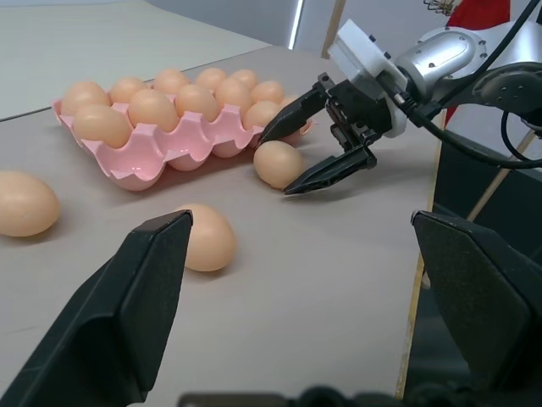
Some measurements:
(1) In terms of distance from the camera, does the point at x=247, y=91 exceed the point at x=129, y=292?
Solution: Yes.
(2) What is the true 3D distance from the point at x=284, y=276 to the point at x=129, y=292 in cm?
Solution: The point at x=129, y=292 lies at a distance from the point at x=284, y=276 of about 16.7 centimeters.
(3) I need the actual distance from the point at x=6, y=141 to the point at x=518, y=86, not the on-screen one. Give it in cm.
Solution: From the point at x=6, y=141 to the point at x=518, y=86 it is 42.8 centimeters.
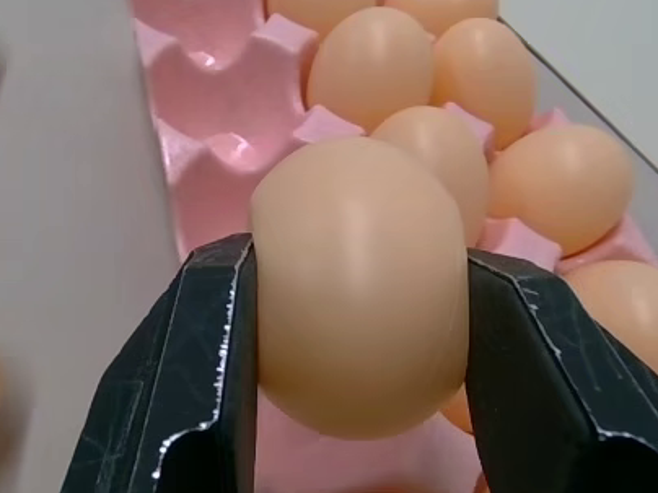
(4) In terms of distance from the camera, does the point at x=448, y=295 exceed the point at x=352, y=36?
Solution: No.
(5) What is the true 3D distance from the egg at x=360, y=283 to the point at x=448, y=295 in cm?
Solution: The point at x=448, y=295 lies at a distance from the egg at x=360, y=283 of about 1.3 centimeters.
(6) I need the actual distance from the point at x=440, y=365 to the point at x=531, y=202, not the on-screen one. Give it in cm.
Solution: From the point at x=440, y=365 to the point at x=531, y=202 it is 11.2 centimeters.
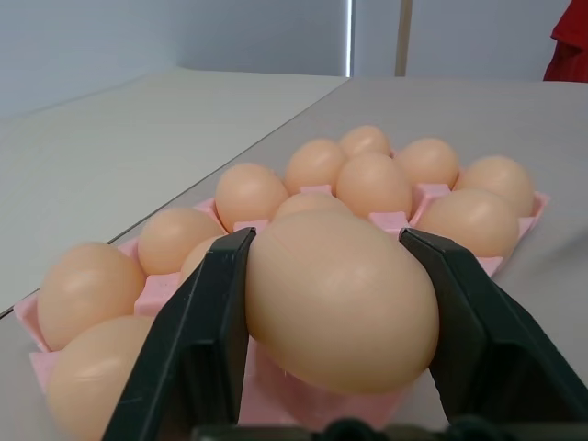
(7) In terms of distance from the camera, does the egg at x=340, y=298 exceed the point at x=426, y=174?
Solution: No.
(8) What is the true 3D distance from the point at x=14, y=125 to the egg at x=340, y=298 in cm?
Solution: The egg at x=340, y=298 lies at a distance from the point at x=14, y=125 of about 57.4 centimeters.
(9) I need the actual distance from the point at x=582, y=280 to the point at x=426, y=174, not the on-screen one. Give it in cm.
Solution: From the point at x=582, y=280 to the point at x=426, y=174 it is 9.3 centimeters.
